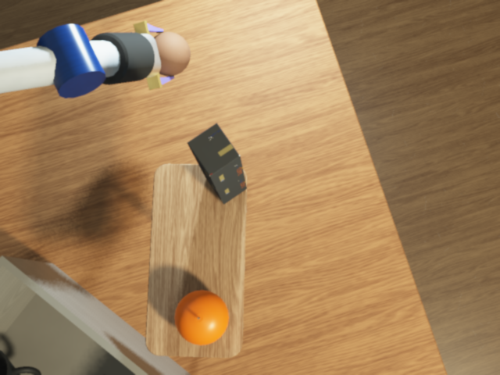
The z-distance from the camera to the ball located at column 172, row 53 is ninety-six centimetres.
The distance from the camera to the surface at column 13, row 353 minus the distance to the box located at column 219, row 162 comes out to forty-three centimetres.
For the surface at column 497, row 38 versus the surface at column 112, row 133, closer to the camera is the surface at column 112, row 133.
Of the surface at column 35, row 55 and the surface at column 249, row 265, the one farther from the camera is the surface at column 249, row 265.
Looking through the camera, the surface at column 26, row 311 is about one hundred eleven centimetres away.
